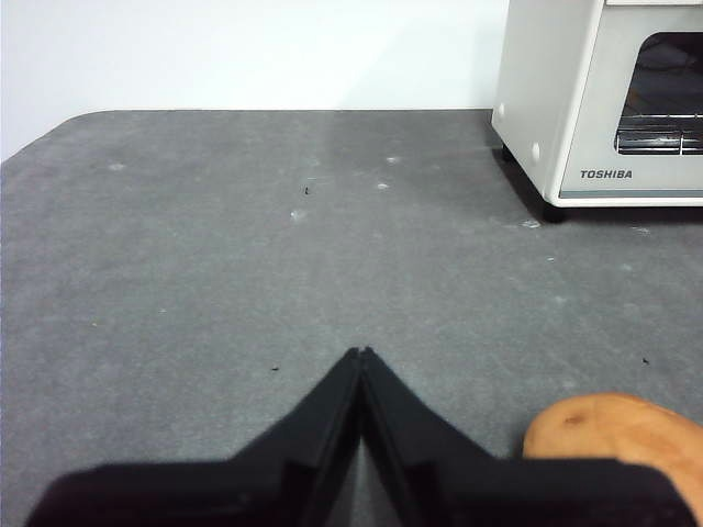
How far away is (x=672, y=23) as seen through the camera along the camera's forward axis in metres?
0.33

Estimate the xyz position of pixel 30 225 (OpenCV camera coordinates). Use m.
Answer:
(-0.282, -0.033, 0.429)

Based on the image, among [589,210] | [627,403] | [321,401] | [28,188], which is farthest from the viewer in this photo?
[28,188]

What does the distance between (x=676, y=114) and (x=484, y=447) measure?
0.29 m

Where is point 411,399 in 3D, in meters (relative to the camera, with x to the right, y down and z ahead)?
(0.010, 0.027, 0.100)

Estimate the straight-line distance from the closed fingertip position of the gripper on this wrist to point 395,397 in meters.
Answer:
0.02

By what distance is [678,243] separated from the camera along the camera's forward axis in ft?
1.35

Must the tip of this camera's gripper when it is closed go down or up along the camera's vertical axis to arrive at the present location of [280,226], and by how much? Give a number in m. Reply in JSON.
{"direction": "up", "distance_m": 0.062}

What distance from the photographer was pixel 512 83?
49.9 cm

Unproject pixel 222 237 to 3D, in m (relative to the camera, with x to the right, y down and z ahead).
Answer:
(-0.114, -0.022, 0.414)

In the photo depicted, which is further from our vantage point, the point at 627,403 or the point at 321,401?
the point at 627,403

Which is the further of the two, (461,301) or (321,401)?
(461,301)

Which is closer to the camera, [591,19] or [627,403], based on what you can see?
[627,403]

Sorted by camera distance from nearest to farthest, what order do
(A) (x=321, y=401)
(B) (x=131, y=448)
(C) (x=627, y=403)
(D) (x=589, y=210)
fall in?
(A) (x=321, y=401), (C) (x=627, y=403), (B) (x=131, y=448), (D) (x=589, y=210)

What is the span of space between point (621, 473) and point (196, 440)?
232 mm

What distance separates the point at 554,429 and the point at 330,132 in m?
0.51

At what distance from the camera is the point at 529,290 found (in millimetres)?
356

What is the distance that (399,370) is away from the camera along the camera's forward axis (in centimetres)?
28.9

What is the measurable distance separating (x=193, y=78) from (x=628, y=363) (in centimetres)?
64.6

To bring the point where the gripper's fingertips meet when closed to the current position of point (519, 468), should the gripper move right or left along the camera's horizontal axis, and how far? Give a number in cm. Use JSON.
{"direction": "right", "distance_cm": 1.7}

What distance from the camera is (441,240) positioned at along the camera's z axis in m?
0.41

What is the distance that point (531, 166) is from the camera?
445 millimetres

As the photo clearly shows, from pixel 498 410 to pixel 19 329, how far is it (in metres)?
0.29

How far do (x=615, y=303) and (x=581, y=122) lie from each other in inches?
5.37

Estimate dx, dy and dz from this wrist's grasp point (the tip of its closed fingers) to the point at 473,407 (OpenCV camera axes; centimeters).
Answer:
(6.0, 4.7, 14.3)

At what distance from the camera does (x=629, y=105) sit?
1.204 feet

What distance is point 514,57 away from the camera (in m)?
0.49
